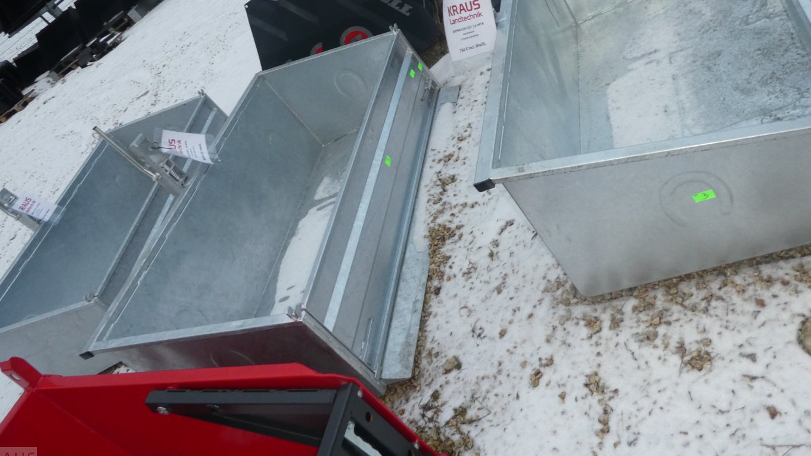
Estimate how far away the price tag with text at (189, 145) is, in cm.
248.6
